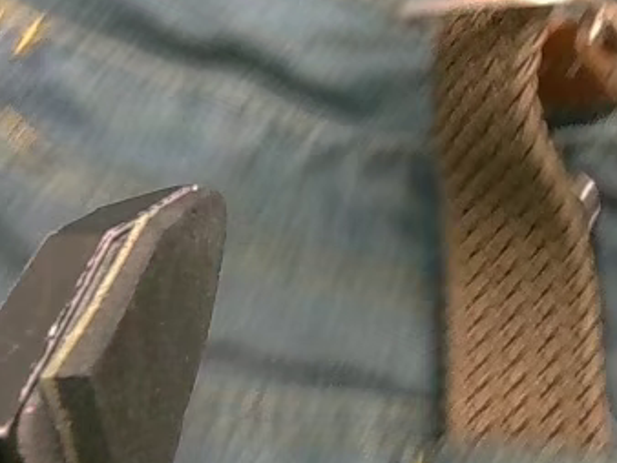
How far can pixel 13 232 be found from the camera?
17.1 cm

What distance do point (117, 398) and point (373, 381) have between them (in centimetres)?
10.8

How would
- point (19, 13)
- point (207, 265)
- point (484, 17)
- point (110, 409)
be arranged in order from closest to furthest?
point (110, 409) < point (207, 265) < point (484, 17) < point (19, 13)

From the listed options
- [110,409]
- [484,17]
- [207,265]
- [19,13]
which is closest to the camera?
[110,409]

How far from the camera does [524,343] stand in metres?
0.166

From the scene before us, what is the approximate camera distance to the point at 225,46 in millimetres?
206

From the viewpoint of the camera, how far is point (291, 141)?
195 millimetres

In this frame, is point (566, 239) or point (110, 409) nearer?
point (110, 409)

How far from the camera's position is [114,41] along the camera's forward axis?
0.649 feet

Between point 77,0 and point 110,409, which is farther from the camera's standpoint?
point 77,0

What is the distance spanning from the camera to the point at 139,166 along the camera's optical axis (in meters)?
0.182

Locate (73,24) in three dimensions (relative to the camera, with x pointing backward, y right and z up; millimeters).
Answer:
(-197, -62, 55)

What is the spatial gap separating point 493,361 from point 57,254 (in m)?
0.117

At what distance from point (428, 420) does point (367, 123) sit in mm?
83

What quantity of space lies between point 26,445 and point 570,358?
13.3 centimetres

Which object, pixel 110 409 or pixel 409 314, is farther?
pixel 409 314

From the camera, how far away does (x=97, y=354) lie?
0.064 metres

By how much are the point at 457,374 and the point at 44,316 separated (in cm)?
11.8

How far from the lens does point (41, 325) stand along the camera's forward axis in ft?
0.220

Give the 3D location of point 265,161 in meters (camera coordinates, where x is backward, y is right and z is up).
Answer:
(-0.190, -0.011, 0.019)

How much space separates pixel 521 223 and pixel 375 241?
0.124ft

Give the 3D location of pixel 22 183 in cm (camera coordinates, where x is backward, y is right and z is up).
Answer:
(-17.6, -6.5, 1.2)

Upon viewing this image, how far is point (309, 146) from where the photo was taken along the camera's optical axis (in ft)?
0.641
